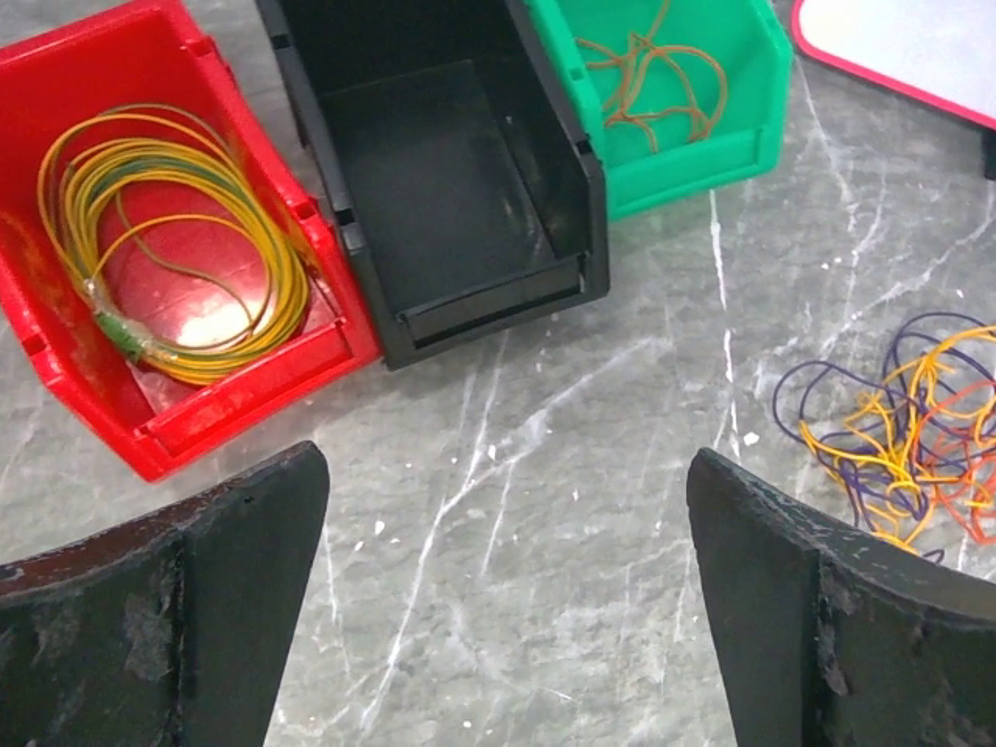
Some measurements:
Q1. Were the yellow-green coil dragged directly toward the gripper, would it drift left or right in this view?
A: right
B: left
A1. A

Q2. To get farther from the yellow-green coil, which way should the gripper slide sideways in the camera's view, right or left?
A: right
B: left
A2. A

